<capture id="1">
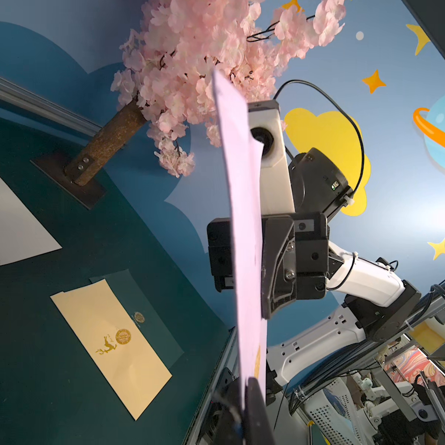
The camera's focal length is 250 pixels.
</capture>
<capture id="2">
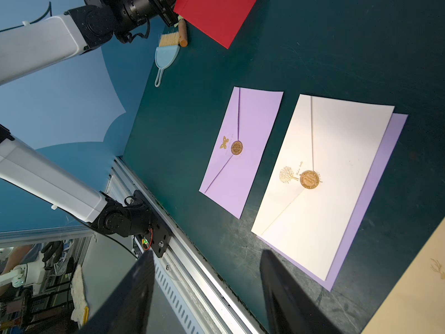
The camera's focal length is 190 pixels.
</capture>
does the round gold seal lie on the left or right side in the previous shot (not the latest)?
left
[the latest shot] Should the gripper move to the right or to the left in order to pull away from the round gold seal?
left
